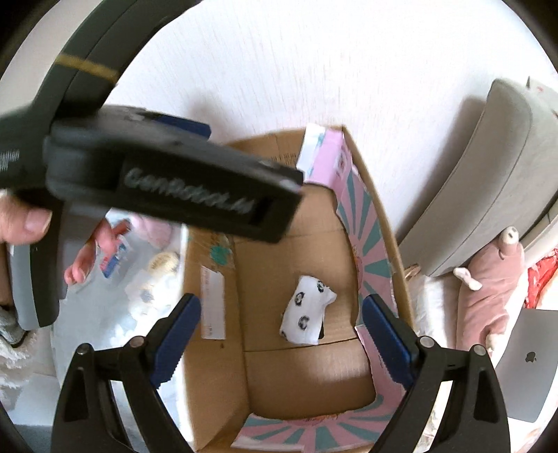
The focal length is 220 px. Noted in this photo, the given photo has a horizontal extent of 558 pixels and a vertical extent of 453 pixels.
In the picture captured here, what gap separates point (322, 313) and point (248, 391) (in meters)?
0.12

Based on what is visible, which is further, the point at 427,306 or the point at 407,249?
the point at 407,249

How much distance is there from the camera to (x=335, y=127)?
10.27 inches

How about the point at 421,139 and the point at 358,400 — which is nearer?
the point at 358,400

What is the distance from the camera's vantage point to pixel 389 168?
335mm

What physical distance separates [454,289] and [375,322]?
47.8 centimetres

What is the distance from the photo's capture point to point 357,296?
208 mm

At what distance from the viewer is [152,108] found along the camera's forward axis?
203mm

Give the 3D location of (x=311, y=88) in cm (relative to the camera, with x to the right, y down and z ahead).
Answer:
(3.8, -16.3, 21.4)

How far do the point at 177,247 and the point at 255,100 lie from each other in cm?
21.6

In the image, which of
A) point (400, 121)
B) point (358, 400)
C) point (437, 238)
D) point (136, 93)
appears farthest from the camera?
point (437, 238)

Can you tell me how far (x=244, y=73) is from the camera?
191mm

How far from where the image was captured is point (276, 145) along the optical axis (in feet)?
0.86

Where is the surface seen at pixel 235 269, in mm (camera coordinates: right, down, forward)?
(-50, 49, 241)

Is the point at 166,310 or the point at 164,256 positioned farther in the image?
the point at 164,256

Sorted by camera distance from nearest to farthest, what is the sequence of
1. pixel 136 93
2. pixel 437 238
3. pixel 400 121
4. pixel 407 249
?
pixel 136 93 < pixel 400 121 < pixel 437 238 < pixel 407 249

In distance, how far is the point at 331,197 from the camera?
0.28 m

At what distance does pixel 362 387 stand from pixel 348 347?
0.161 feet

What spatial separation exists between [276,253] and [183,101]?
21.7 centimetres

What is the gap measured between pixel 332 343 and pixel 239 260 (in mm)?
140

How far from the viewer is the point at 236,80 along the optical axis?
0.20m

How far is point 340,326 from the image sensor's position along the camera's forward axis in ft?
0.64

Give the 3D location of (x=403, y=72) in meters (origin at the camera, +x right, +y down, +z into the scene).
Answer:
(0.156, -0.196, 0.183)
